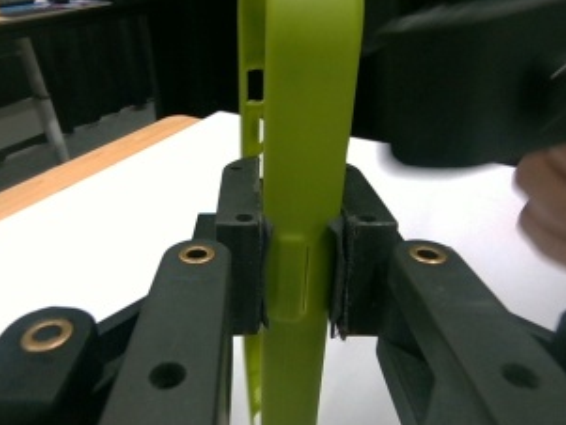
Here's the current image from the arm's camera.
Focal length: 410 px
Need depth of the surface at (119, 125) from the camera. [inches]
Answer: 92.1
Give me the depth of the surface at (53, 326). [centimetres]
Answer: 5.9
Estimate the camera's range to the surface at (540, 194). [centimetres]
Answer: 15.3
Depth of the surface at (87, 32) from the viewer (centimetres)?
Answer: 211.2
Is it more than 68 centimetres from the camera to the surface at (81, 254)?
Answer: No
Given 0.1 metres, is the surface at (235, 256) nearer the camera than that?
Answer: Yes
